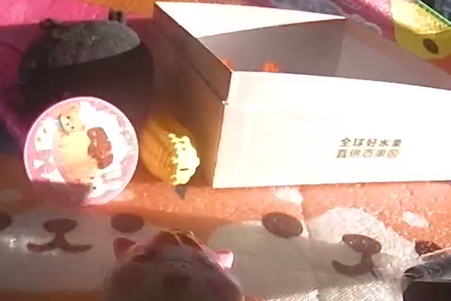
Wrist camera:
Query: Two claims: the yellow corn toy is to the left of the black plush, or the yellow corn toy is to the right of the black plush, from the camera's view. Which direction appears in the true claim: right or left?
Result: Right.
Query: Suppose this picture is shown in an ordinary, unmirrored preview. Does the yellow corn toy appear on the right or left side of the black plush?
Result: Right.
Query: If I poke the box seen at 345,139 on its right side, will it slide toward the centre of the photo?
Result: Yes.
